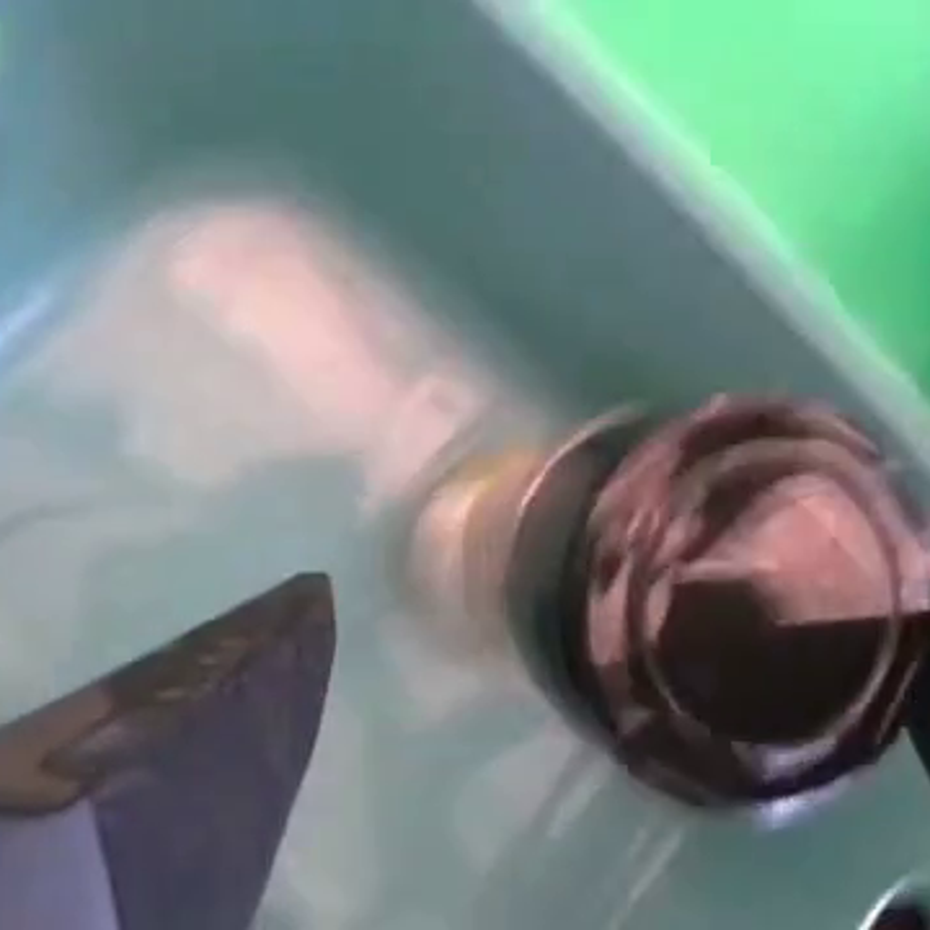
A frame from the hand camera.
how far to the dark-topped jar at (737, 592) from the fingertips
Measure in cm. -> 2.5
